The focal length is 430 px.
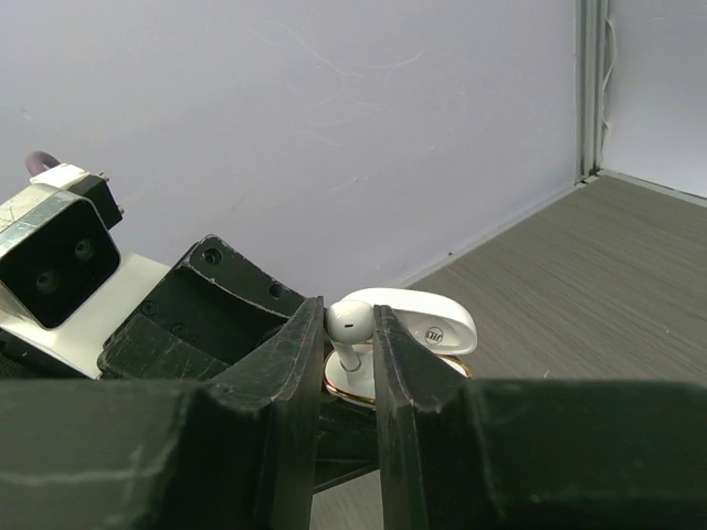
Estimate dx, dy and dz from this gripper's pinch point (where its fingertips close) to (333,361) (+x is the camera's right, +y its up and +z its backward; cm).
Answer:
(-0.6, -1.9, -1.3)

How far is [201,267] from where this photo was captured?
18.3 centimetres

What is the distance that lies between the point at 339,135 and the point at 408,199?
0.523 ft

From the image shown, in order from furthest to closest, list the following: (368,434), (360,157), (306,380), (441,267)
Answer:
(441,267) > (360,157) > (368,434) > (306,380)

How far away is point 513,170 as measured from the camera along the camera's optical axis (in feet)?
2.45

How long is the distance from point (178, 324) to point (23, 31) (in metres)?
0.42

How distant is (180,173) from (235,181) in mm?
68

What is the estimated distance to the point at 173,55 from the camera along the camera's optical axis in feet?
1.55

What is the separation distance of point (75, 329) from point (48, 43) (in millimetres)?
404

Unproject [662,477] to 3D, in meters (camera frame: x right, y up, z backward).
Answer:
(0.021, -0.015, -0.029)

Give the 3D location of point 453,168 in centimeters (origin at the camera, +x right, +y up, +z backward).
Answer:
(15.8, 15.4, -69.3)

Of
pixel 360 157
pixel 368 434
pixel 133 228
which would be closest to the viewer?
pixel 368 434

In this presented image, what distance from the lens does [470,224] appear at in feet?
2.51

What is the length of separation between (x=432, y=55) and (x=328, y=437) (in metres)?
0.57

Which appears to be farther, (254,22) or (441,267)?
(441,267)

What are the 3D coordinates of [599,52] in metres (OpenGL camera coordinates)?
(0.390, 0.339, -0.683)

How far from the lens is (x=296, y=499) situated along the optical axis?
73 mm

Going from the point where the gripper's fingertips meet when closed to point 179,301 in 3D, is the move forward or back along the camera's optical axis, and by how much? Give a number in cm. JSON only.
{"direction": "forward", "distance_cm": 3.5}

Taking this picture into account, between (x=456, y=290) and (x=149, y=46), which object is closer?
(x=149, y=46)

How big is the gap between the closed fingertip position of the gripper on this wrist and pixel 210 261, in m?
0.08

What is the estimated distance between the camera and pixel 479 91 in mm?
648

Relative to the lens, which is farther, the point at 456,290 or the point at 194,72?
the point at 456,290

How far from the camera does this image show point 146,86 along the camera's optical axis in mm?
476

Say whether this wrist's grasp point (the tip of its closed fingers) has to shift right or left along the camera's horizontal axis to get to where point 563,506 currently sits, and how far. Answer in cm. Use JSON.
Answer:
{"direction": "right", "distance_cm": 1.7}

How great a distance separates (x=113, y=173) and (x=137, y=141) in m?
0.05

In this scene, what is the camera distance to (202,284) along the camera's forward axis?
187mm

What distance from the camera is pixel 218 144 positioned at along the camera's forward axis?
535 millimetres
